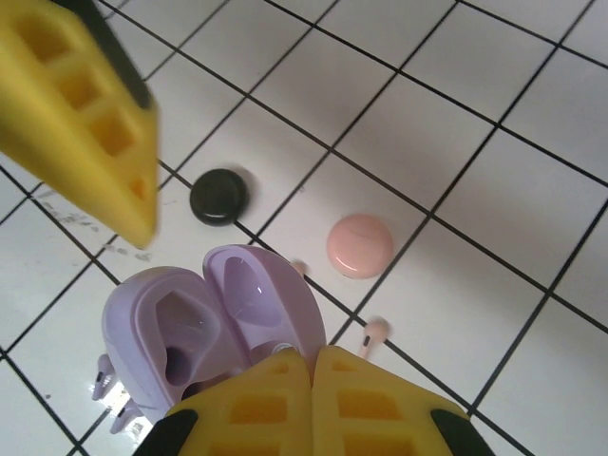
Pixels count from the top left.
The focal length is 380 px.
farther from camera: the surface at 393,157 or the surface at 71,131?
the surface at 393,157
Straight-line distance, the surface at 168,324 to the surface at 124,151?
45 mm
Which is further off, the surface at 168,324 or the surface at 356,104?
the surface at 356,104
